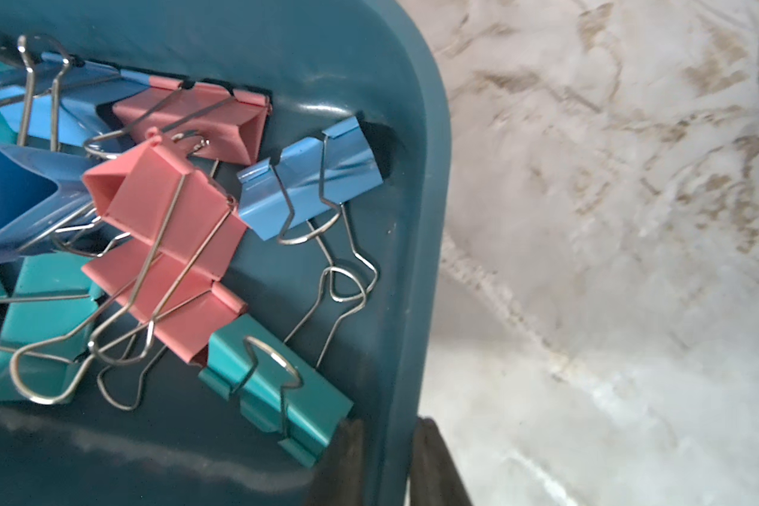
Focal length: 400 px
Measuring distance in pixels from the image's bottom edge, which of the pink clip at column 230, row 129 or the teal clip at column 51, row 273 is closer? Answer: the teal clip
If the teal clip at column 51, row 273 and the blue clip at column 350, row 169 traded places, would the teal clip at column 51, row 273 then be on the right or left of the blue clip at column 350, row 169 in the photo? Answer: right
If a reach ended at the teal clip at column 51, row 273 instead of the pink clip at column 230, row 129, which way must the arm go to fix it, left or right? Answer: right
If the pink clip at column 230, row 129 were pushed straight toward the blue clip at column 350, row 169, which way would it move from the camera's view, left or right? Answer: right
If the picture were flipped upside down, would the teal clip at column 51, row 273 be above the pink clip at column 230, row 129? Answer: yes
